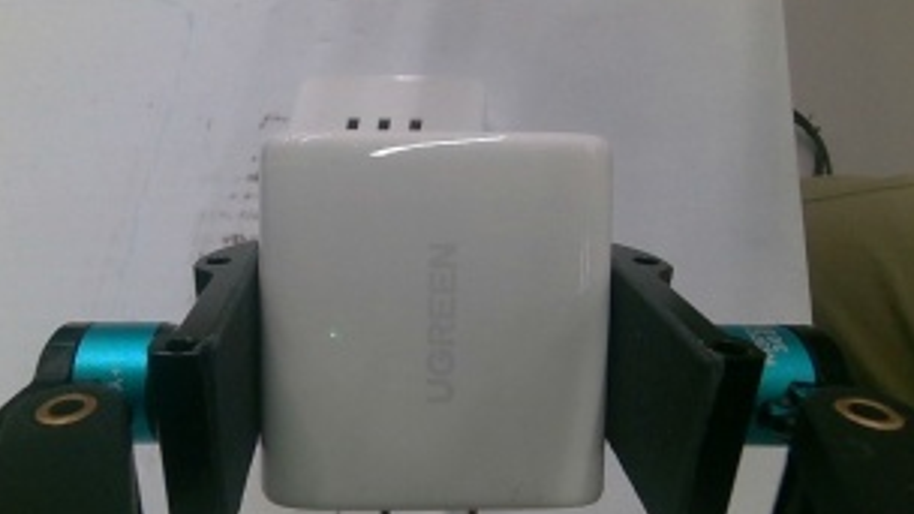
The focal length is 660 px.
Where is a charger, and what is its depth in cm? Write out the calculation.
Position in the image: (434, 226)
Edge pixels: (262, 303), (604, 312)
Size in pixels = √((604 - 262)² + (312 - 303)²) = 342 px
Real size ≈ 4.9 cm
Depth = focal length × real size / size in pixels = 660 × 4.9 / 342 = 9.5 cm
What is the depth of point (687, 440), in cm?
7.7
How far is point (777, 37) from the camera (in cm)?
30.9
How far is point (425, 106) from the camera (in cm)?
29.1
